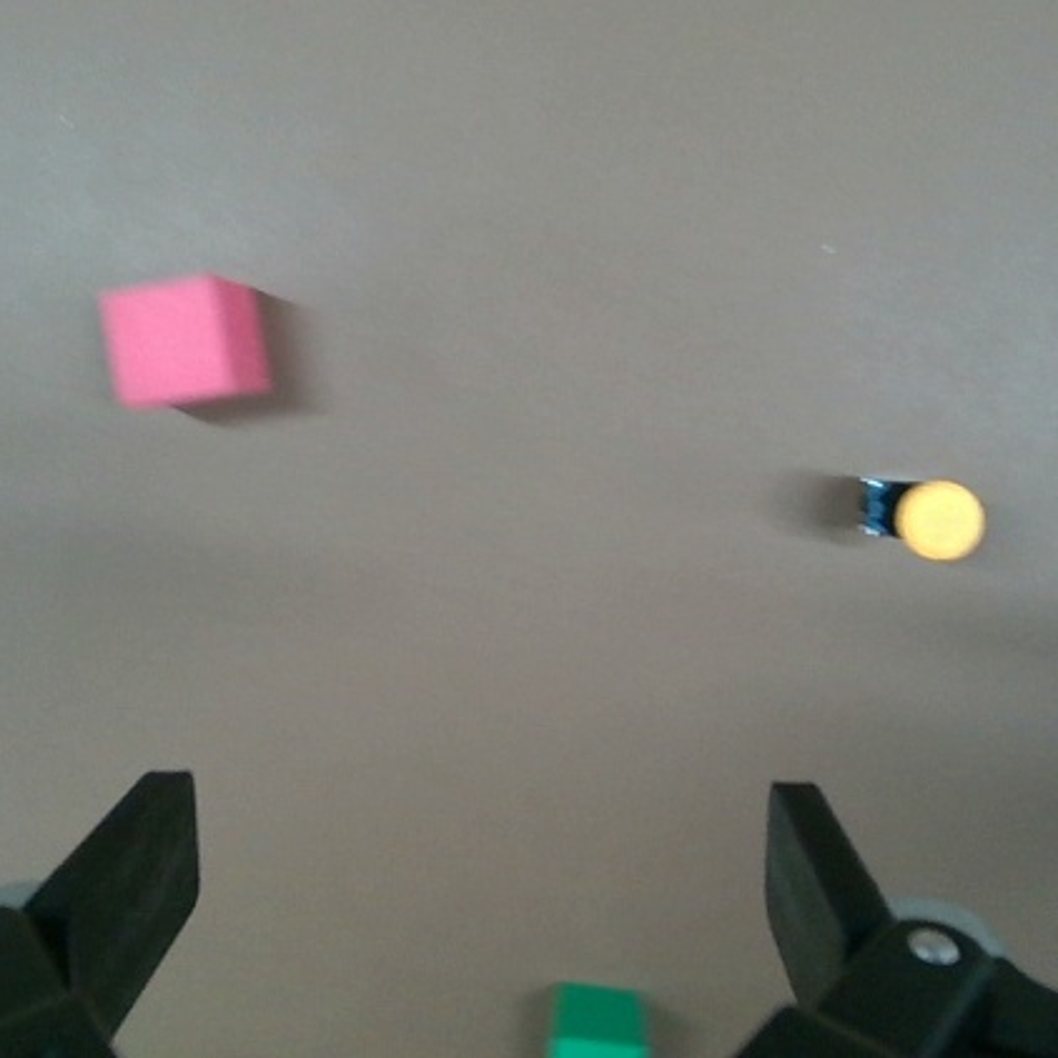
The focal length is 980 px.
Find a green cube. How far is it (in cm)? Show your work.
Location: (600, 1021)
Opposite edges: (550, 1020), (650, 1020)
Size in the image = 650 - 550 = 100 px
Real size: about 5.7 cm
Depth = focal length * real size / size in the image = 980 * 5.7 / 100 = 55.9 cm
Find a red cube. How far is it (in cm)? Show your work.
Location: (189, 339)
Opposite edges: (110, 355), (263, 329)
Size in the image = sqrt((263 - 110)^2 + (355 - 329)^2) = 155 px
Real size: about 7.9 cm
Depth = focal length * real size / size in the image = 980 * 7.9 / 155 = 49.9 cm
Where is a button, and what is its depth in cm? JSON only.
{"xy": [926, 517], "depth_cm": 46.0}
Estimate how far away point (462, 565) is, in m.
0.55
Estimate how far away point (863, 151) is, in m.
0.52
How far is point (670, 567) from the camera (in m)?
0.55
